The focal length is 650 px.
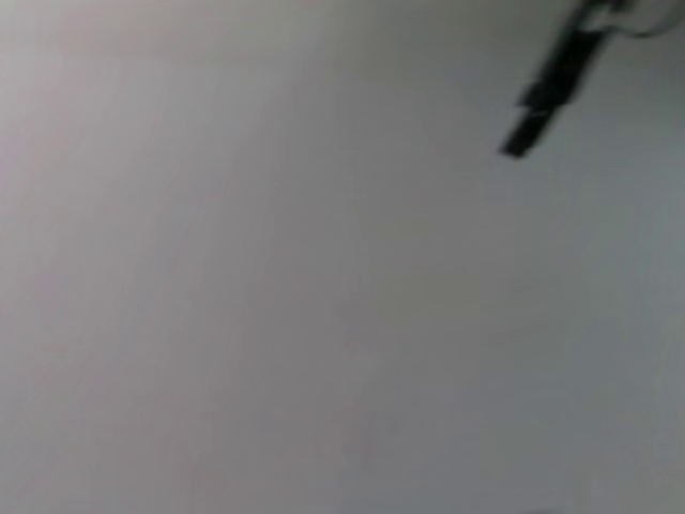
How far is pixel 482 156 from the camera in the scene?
54.0cm

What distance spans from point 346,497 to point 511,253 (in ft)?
0.762

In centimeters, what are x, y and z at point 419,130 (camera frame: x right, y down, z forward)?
(7.0, -10.9, 54.8)

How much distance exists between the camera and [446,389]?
1.681 ft

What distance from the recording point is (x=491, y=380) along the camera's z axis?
515 mm

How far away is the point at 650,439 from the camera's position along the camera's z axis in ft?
1.602

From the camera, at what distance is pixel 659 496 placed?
0.476 meters

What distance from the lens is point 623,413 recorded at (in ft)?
1.636

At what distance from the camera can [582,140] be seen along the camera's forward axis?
1.809 feet

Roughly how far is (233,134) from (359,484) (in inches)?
11.47

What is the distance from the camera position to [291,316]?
0.505 meters

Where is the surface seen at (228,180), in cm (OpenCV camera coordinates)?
(-8.6, -6.4, 52.3)

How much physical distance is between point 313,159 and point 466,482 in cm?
27.8

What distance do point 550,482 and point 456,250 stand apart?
0.614ft

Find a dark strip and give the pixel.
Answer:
(546, 90)
